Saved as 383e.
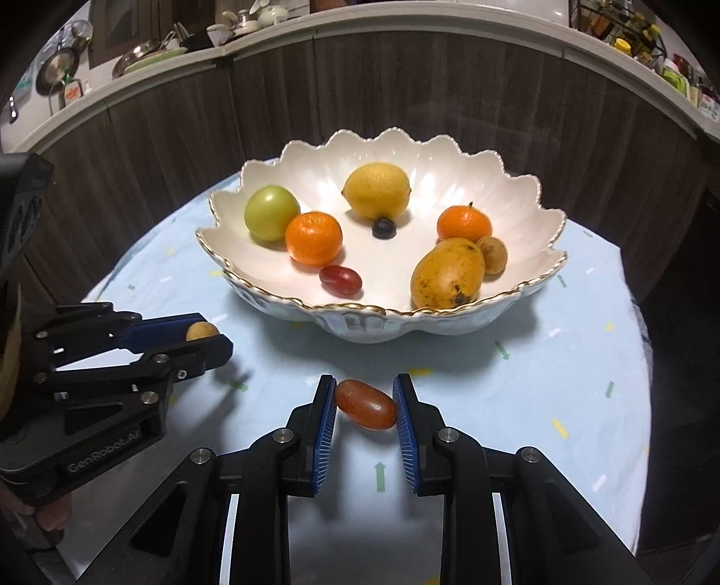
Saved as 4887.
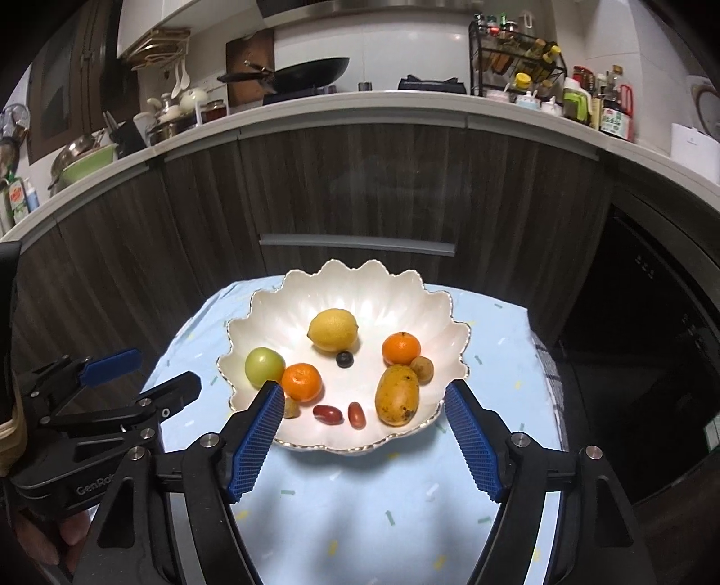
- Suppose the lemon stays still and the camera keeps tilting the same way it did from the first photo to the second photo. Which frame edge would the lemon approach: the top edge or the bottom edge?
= the bottom edge
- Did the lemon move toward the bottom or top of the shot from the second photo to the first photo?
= top
